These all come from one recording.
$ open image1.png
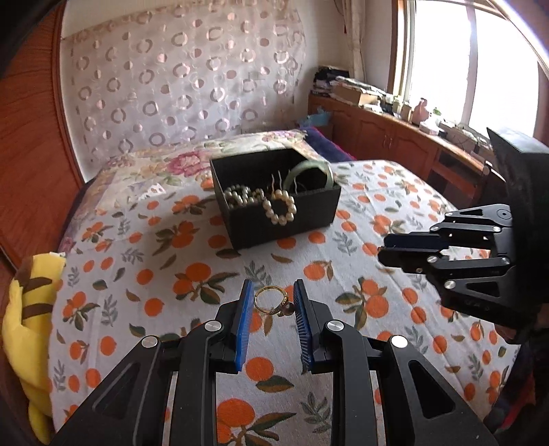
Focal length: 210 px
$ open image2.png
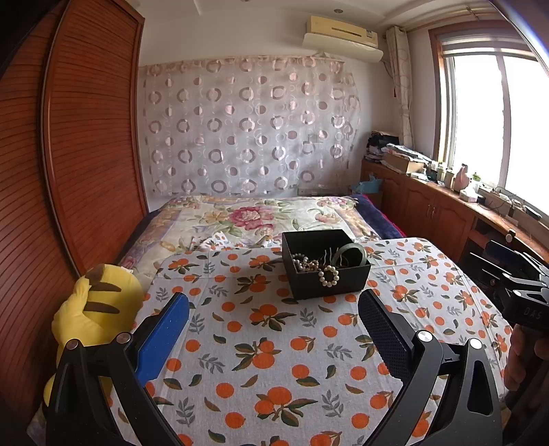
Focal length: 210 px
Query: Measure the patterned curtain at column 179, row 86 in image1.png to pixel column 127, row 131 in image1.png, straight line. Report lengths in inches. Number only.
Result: 25.2
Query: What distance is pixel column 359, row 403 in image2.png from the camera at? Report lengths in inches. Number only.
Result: 6.7
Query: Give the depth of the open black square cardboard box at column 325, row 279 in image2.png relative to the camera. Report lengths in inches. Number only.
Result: 12.1
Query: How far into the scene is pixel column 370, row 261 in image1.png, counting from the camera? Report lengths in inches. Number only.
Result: 8.6
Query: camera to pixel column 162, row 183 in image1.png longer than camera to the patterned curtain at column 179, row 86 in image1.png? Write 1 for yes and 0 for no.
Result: 0
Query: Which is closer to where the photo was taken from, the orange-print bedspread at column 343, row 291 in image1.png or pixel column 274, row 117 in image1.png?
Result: orange-print bedspread at column 343, row 291 in image1.png
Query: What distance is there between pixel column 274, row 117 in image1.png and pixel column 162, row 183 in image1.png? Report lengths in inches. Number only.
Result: 60.7
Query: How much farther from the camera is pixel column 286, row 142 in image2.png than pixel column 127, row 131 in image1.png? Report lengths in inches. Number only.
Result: 22.7
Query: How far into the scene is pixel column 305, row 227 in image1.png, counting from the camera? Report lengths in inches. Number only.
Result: 9.7
